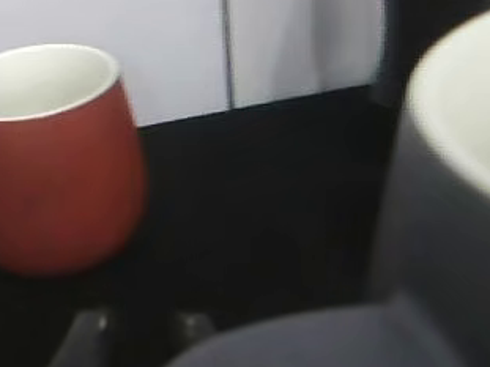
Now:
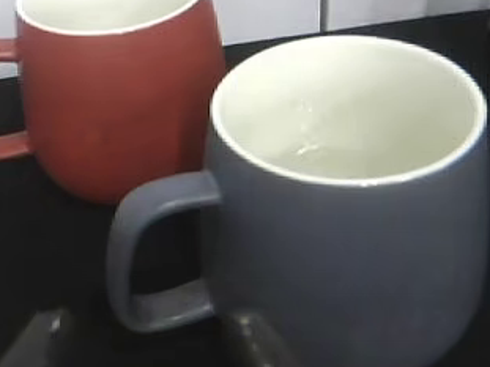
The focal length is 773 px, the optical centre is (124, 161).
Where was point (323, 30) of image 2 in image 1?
[232, 108]
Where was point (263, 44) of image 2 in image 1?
[178, 123]
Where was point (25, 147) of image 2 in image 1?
out of view
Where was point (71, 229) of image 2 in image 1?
[5, 303]
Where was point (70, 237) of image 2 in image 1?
[4, 310]
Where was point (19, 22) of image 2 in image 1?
out of view
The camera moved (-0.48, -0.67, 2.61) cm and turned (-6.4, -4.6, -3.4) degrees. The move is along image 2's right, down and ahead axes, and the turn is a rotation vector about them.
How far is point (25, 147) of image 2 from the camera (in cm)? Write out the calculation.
Same point in image 1: out of view, so can't triangulate
Depth by eye ≈ 33.5 cm
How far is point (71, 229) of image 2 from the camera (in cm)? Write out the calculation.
Same point in image 1: (5, 303)
Lens distortion: small
Corrected for the turn = (5, 303) rotated by (6.4, 4.6, 3.4) degrees = (64, 209)
Shift in y = 209 - 229 = -20 px
Pixels from centre = 209 - 161 = 48 px
Depth = (focal length × move down - pixels from centre × move ahead) / shift = (773 × (-0.67) - 48 × 2.61) / (-20) = (-517.91 - 125.28) / (-20) = -643.19 / (-20) = 32.2 cm
